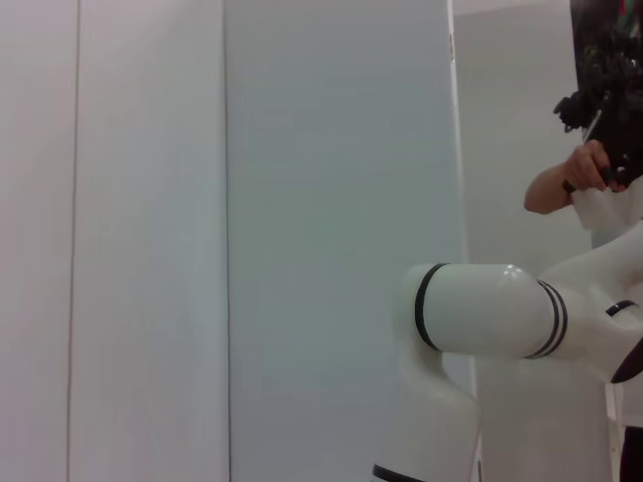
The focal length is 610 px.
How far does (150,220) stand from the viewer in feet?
2.647

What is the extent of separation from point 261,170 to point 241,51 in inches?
8.59

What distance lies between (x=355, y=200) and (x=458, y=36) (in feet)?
4.256

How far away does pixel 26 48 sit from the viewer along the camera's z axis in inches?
24.11

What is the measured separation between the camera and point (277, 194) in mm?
1017

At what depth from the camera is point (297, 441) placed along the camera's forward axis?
0.951 m

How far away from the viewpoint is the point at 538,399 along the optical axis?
181.8 cm

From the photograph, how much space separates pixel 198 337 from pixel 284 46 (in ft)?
1.688

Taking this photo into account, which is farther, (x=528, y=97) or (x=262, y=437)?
(x=528, y=97)

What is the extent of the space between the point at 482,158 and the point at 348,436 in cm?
126.9

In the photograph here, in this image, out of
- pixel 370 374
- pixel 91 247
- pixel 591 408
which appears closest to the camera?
pixel 91 247

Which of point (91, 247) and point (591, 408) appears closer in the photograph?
point (91, 247)

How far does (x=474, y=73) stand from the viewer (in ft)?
6.604

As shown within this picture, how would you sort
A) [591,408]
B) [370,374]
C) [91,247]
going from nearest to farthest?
[91,247]
[370,374]
[591,408]

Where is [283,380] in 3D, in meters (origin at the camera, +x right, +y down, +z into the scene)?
(-0.049, 0.215, 0.968)

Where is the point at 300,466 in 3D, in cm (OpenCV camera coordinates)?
(-2.2, 34.2, 94.5)

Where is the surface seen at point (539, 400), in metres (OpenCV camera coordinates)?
(0.659, 0.460, 1.817)

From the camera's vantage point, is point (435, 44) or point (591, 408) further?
point (591, 408)

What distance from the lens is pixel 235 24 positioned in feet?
3.546

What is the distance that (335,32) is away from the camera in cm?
103.5

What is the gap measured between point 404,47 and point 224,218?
0.407m

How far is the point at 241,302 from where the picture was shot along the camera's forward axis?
3.289 feet

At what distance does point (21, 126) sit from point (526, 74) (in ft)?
5.679
